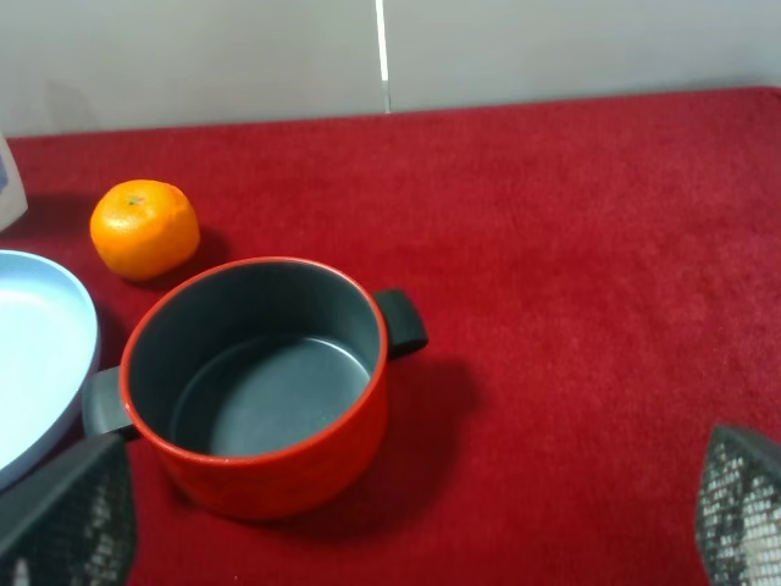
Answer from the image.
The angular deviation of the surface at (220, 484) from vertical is 4°.
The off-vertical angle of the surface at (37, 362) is 88°.
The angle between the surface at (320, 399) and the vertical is 88°.
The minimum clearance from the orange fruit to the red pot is 79 millimeters.
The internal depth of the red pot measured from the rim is 66 millimeters.
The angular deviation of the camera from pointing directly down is 43°.
